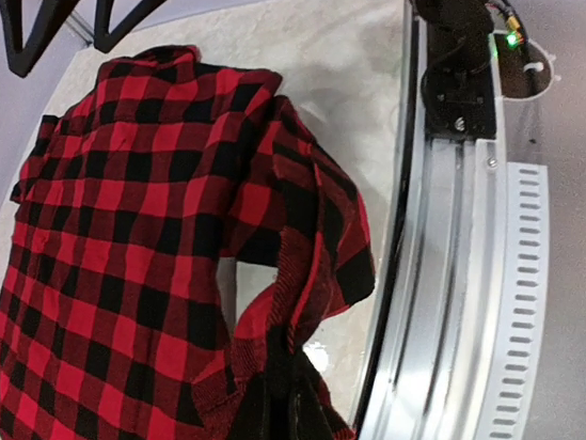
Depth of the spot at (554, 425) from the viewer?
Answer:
200 mm.
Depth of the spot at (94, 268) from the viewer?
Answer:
397 mm.
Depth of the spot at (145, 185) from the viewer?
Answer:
411 mm.
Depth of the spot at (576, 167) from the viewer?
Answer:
257 mm.
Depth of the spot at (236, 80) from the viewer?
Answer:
406 mm.
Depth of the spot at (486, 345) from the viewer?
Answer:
243 mm.
